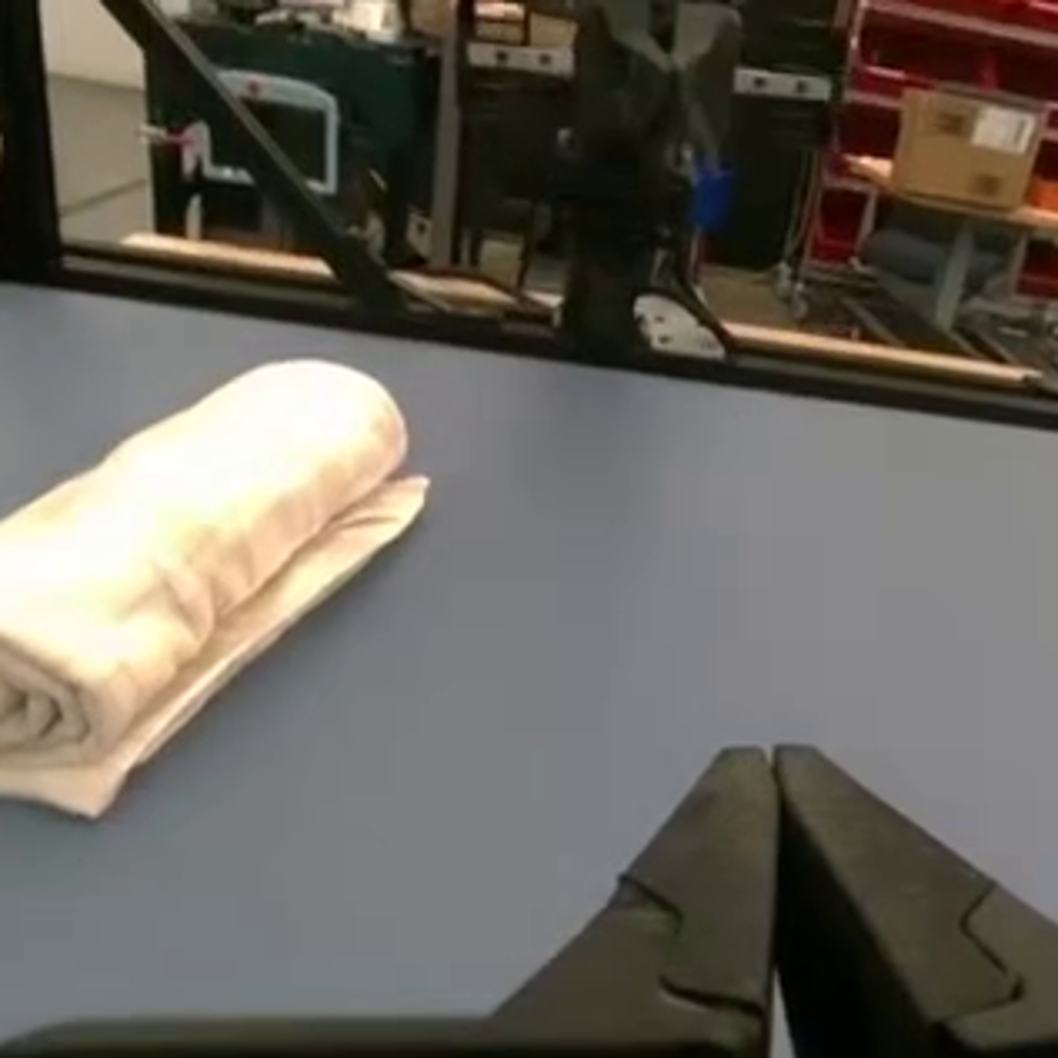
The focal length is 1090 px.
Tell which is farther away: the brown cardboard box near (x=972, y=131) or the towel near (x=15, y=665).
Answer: Looks like the brown cardboard box.
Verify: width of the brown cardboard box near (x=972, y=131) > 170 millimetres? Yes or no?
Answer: yes
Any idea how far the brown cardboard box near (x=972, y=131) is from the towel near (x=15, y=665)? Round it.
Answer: Best guess: 104 inches.
